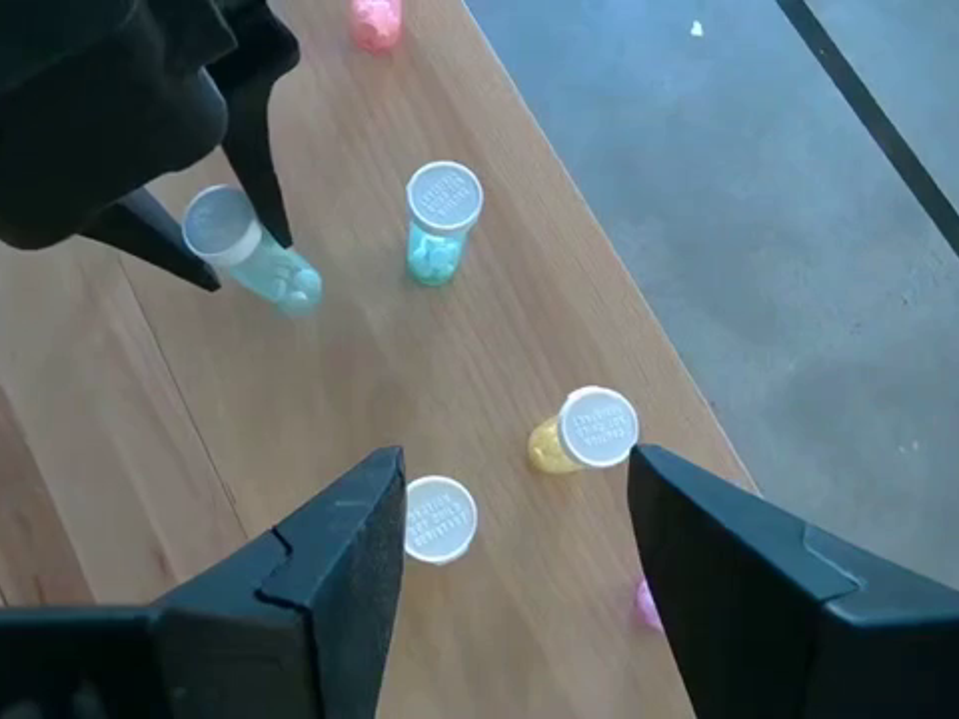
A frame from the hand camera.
Question: To push the pale greenish medicine bottle at (x=228, y=238) off the nearer of the photo's left and right edges, which side of it do I poke, right or left? Return JSON.
Answer: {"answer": "right"}

Question: Interpolating halfway from the cap at (x=442, y=506) toward the pale greenish medicine bottle at (x=228, y=238), is the new point to the left or right of where you started? Return JSON.
Answer: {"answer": "left"}

